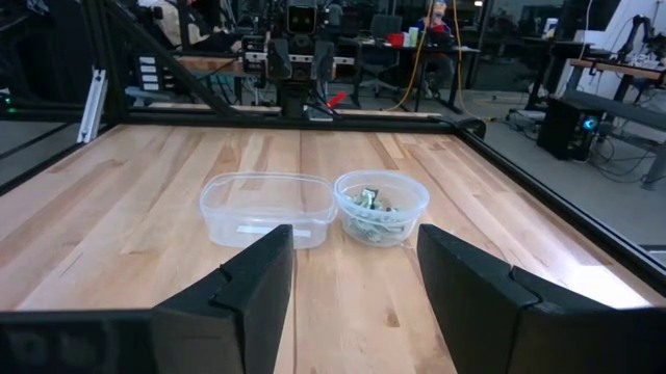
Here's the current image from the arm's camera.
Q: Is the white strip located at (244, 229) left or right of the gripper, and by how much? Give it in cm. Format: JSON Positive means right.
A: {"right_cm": -10.2}
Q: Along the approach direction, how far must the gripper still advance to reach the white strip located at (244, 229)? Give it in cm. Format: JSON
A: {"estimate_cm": 22.3}
